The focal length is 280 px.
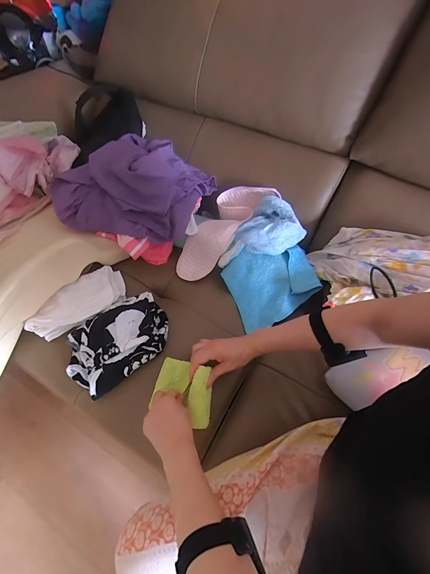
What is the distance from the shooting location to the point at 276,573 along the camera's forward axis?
0.363 m

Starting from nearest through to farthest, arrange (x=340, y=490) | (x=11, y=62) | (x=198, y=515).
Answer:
1. (x=198, y=515)
2. (x=340, y=490)
3. (x=11, y=62)

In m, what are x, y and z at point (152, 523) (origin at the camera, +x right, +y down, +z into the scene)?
(-0.088, 0.334, 0.391)

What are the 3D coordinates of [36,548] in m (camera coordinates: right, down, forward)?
(-0.438, 0.641, 0.678)

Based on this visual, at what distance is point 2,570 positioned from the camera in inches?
25.86

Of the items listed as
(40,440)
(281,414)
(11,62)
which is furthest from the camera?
(11,62)

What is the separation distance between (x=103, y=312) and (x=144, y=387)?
16.7 centimetres

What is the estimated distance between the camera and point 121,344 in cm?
52.0

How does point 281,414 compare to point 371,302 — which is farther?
point 281,414

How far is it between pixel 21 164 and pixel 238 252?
0.542 meters

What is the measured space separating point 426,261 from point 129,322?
0.585 m

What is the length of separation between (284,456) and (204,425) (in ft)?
0.449

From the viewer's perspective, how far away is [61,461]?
0.765 metres

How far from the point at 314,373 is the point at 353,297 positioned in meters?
0.172

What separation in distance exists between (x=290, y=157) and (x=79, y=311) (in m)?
0.611

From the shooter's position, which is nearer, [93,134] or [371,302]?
[371,302]

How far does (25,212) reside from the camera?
0.664 meters

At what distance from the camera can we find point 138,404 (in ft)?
1.738

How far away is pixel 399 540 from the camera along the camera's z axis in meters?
0.373

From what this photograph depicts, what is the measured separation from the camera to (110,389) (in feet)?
1.702

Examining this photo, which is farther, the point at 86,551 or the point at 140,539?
the point at 86,551

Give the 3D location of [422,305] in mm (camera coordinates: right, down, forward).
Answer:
(258, 23, 343)

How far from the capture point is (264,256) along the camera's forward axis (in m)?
0.634
